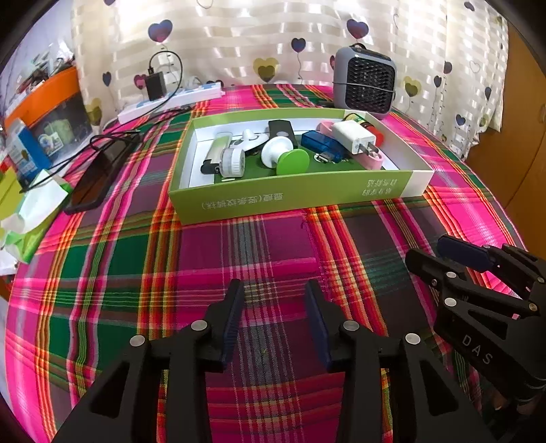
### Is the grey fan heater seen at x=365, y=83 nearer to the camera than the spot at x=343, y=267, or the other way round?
spot at x=343, y=267

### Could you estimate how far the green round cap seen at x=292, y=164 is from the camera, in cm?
16.8

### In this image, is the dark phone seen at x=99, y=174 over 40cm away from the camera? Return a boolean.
false

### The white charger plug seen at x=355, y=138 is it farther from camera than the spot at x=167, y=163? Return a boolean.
false

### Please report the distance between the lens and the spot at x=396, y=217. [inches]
6.5

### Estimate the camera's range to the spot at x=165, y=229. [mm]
155

